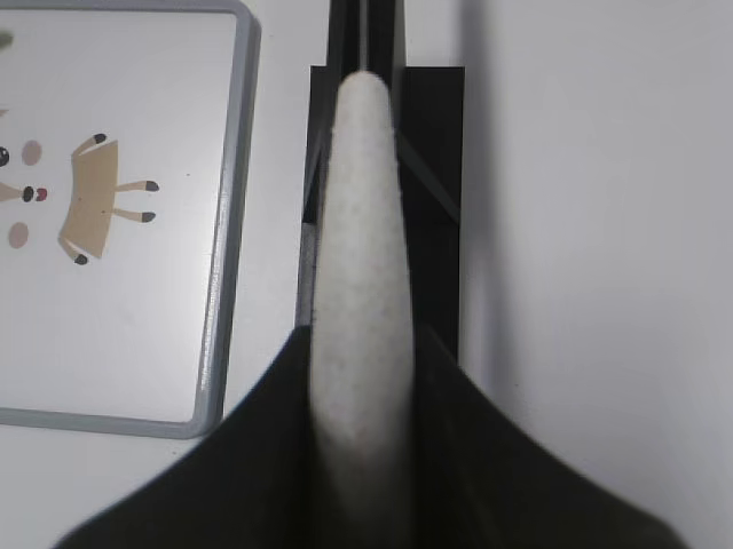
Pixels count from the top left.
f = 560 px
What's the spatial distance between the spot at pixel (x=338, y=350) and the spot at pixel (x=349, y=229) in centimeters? 2.4
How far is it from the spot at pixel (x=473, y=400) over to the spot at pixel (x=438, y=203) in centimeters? 15.3
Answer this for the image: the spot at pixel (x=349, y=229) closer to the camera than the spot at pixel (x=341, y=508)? No.
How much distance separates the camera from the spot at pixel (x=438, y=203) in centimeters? 23.3
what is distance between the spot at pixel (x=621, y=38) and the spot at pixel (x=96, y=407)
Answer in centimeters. 31.0
